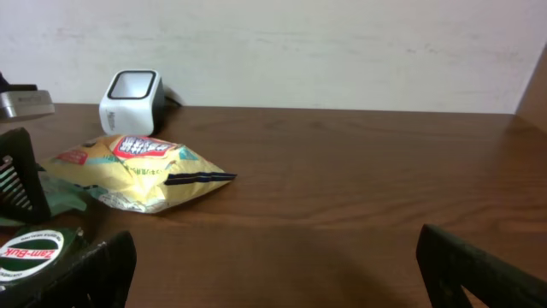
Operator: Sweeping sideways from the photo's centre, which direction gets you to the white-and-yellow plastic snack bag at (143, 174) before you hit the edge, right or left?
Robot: Left.
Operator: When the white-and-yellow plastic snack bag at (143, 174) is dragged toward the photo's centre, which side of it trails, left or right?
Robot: Left.
